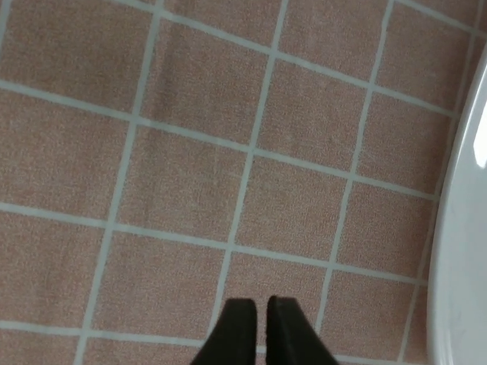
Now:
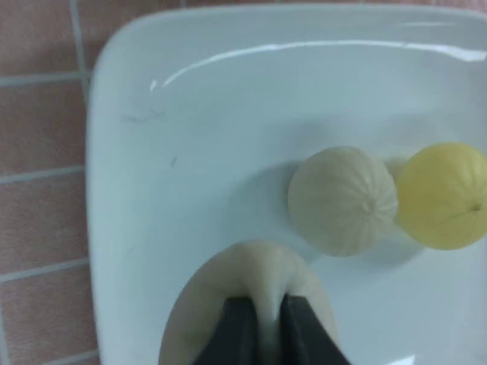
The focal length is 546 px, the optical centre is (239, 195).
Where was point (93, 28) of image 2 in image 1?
out of view
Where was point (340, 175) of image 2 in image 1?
out of view
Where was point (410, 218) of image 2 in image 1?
out of view
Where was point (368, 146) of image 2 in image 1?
out of view
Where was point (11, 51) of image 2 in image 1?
out of view
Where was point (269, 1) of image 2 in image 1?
out of view
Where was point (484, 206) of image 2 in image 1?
out of view
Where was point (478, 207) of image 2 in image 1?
out of view
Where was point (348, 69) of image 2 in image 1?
out of view
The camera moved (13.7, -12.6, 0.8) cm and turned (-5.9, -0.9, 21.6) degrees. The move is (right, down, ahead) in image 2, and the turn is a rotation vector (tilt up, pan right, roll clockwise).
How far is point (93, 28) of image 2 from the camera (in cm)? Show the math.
In image 1: out of view, so can't triangulate
Estimated depth ≈ 23.7 cm
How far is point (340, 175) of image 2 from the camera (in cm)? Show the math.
In image 1: out of view, so can't triangulate
Estimated depth ≈ 24.2 cm
